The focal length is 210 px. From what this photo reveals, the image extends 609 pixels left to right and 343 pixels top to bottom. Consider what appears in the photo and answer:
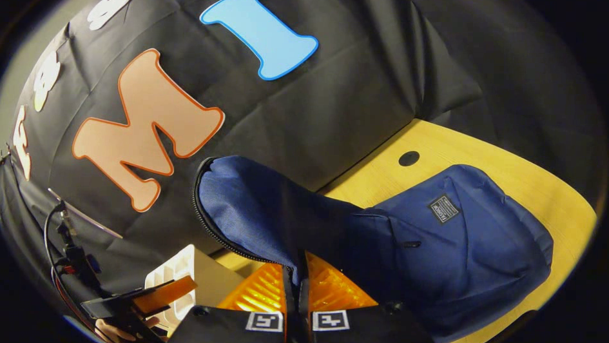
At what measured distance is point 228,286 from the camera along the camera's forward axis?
15.24 inches

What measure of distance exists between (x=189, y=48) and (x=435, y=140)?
2.114ft

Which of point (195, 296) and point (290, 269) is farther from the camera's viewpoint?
point (195, 296)

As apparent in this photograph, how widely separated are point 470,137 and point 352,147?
317 millimetres

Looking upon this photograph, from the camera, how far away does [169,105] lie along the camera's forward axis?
1.145 ft

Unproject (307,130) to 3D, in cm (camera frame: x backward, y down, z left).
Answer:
(-45.8, -10.5, -0.8)

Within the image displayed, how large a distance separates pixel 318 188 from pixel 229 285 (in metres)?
0.364

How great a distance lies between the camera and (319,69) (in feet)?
1.348

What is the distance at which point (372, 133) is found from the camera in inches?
20.37

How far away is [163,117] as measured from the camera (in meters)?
0.353

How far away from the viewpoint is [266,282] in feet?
0.312

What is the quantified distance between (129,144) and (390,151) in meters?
0.663

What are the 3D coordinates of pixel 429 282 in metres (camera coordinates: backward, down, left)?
(-0.196, 0.165, -0.165)

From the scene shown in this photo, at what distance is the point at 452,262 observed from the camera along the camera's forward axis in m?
0.199

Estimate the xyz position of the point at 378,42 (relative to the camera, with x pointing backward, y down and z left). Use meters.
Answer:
(-0.406, -0.374, -0.195)

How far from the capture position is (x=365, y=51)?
41.2cm

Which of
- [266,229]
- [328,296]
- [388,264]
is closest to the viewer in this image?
[328,296]

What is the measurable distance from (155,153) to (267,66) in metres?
0.330

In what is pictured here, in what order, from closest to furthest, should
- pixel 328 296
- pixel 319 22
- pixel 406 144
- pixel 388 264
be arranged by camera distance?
pixel 328 296
pixel 388 264
pixel 319 22
pixel 406 144

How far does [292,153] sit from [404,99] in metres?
0.360

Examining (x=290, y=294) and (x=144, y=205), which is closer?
(x=290, y=294)

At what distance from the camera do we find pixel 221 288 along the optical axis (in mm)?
360

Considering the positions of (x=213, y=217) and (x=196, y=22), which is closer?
(x=213, y=217)
